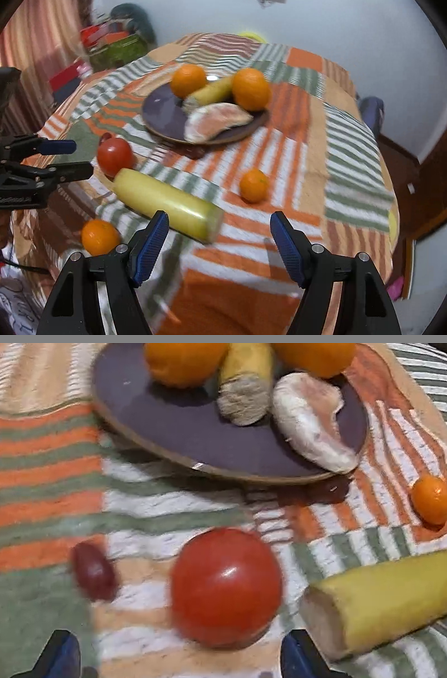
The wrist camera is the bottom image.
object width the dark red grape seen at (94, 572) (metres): 0.018
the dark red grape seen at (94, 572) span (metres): 0.029
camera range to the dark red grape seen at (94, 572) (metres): 0.161
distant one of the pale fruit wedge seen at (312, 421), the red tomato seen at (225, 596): pale fruit wedge
